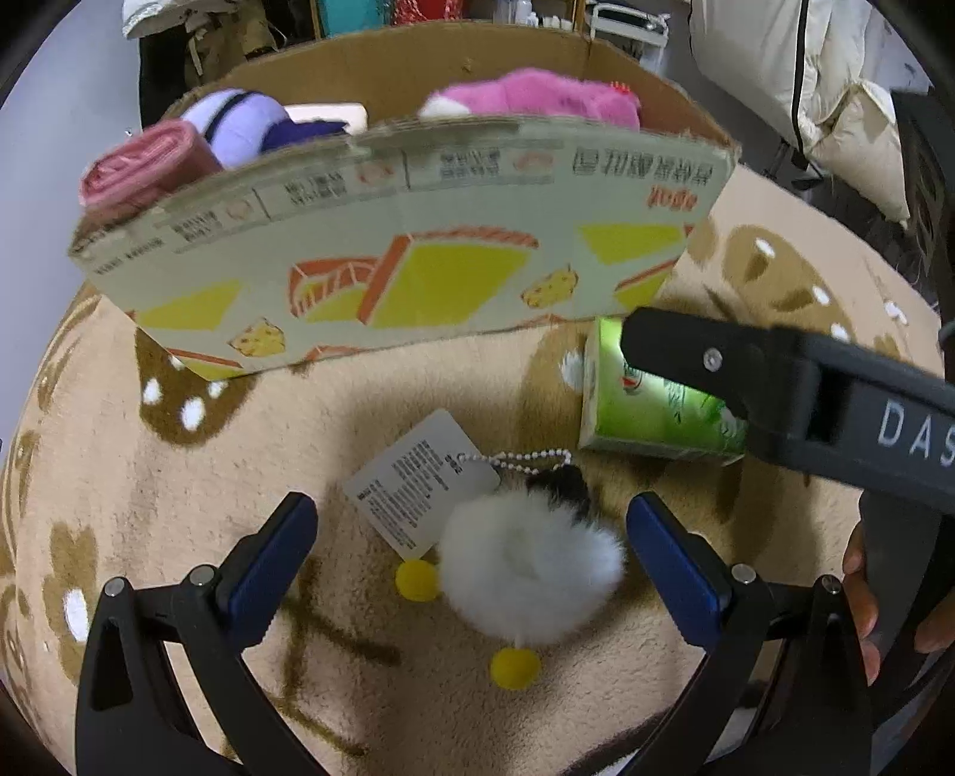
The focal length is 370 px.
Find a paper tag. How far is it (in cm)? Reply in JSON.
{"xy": [421, 480], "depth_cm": 13.8}
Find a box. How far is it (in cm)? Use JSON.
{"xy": [406, 262], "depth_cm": 11.8}
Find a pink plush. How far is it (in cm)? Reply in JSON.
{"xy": [530, 99], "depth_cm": 9.8}
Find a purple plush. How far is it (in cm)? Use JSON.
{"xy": [238, 122], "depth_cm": 9.2}
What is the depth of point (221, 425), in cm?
15.1
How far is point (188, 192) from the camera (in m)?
0.064
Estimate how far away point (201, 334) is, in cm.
12.2
